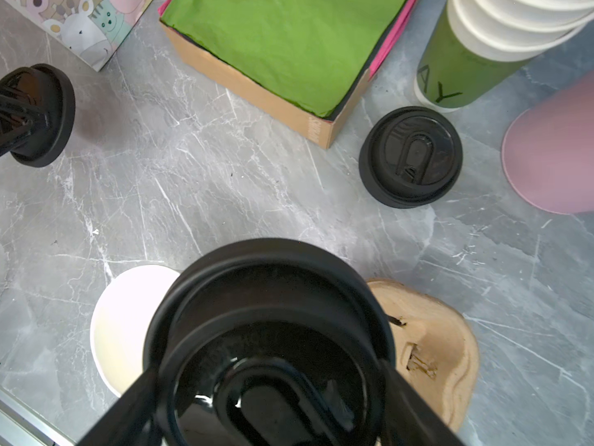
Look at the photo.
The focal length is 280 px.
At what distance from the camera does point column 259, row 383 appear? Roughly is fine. Depth: 8cm.
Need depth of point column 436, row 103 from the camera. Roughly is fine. Looks like 28cm.
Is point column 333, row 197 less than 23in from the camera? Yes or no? Yes.
